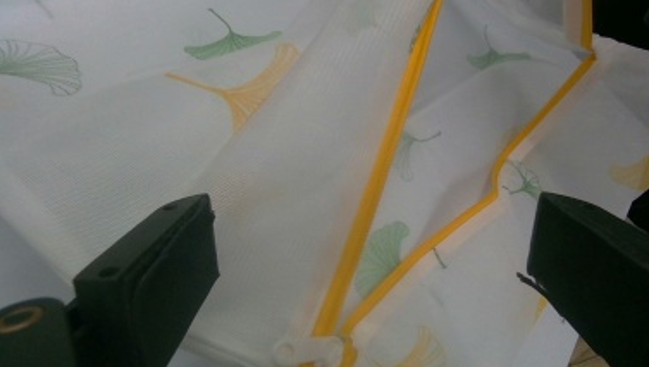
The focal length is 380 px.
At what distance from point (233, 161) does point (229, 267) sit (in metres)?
0.048

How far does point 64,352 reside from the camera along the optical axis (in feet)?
0.176

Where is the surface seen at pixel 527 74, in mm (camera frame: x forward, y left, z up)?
(340, -188, 101)

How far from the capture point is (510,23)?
14.33 inches

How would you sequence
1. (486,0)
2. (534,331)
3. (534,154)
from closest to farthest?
(534,331) < (534,154) < (486,0)

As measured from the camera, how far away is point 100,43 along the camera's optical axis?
20.0 centimetres

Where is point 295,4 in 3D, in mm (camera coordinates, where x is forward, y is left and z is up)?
(266, 20, 127)

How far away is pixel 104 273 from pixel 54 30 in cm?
18.9

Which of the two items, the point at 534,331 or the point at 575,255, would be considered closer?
the point at 575,255

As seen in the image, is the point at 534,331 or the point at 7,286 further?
the point at 534,331

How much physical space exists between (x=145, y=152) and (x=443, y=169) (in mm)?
183

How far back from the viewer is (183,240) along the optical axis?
3.16 inches

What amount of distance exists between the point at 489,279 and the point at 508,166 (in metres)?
0.095

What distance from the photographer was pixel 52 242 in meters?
0.155

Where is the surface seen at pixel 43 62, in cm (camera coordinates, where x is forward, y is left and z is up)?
(18.4, 13.6, 5.8)

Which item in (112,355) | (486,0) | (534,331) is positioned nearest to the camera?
(112,355)

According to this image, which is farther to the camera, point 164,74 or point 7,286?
point 164,74

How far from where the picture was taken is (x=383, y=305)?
0.200 m

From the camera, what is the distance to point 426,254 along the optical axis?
0.733 ft

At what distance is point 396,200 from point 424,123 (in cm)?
6.9

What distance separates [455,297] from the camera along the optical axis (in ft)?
0.720

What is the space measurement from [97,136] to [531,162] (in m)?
0.295

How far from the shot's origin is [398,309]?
20.3cm
